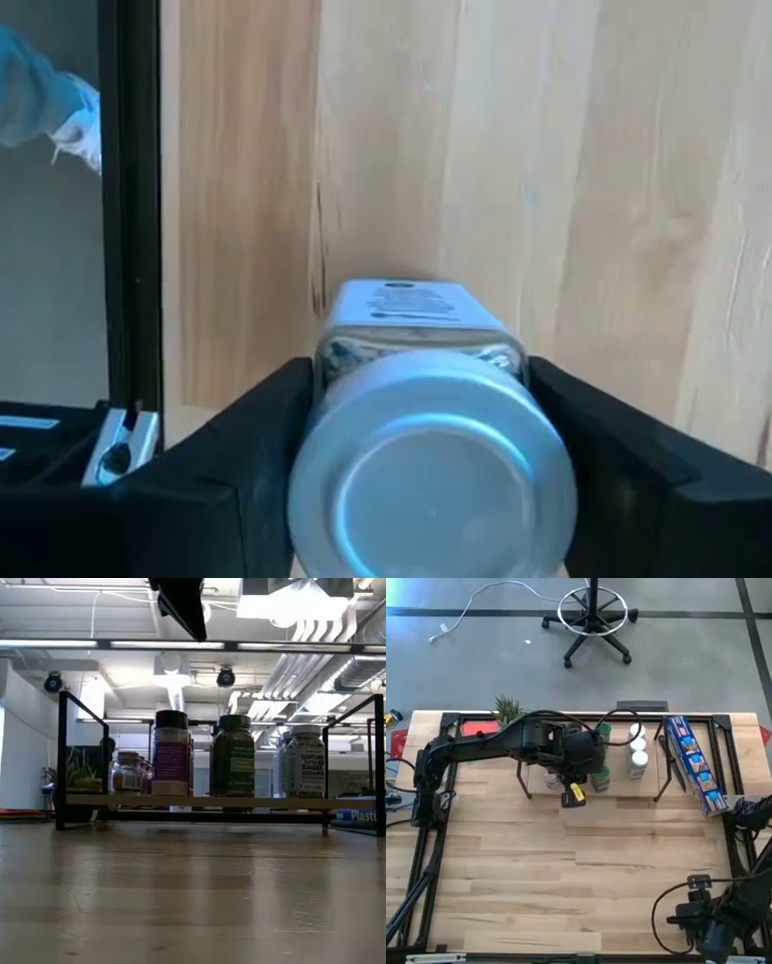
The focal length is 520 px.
Verify: the surface at column 32, row 213 has smaller depth from the camera than the silver-lidded jar located at column 424, row 458.
no
Verify: the surface at column 275, row 470 has smaller depth from the camera than the surface at column 446, row 139.
yes
I'd like the distance from the camera to the surface at column 510, row 304.
It's roughly 183 mm from the lens.
The surface at column 414, row 243: less than 70 mm from camera?
no
is the camera less than 80 mm away from the surface at column 116, row 403
no
How far is the surface at column 131, row 209 from me, looking through this camera?
Looks like 178 mm.
